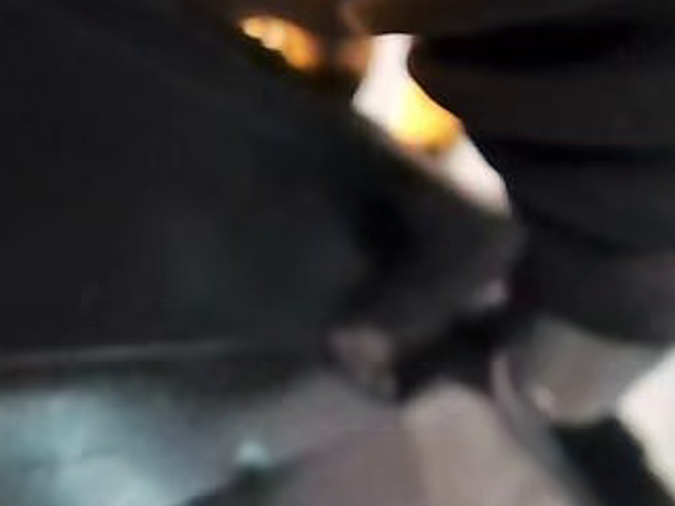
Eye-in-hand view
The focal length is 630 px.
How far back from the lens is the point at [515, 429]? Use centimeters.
Maybe 10.6 cm.
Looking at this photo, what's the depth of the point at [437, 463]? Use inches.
I'd say 3.8 in.
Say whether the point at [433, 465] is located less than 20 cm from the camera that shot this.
yes
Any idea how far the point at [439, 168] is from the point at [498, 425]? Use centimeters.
Roughly 4.5 cm.
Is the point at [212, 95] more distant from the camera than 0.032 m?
yes
